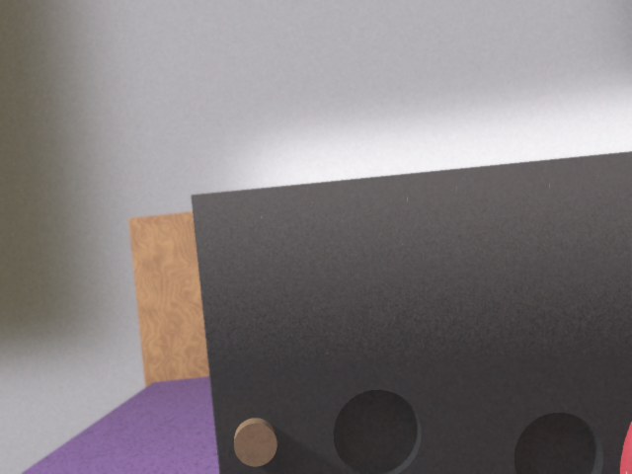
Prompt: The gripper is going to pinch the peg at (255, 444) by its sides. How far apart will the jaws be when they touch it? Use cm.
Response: 1.5

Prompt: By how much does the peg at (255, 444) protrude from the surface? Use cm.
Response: 1.2

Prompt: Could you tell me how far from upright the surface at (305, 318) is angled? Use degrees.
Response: 0

